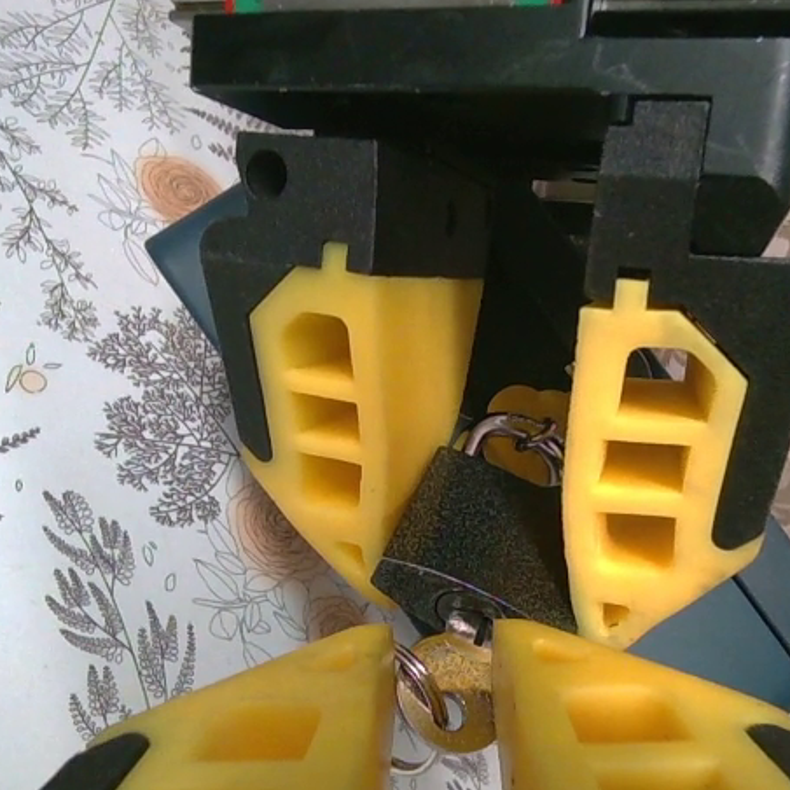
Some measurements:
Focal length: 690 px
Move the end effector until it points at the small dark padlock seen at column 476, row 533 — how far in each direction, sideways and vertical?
Right by 0.5 centimetres, up by 0.8 centimetres
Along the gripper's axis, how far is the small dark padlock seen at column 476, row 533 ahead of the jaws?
1.7 centimetres
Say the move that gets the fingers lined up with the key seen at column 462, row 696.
Right by 0.2 centimetres, down by 0.8 centimetres
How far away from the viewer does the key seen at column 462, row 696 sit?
9.6 centimetres
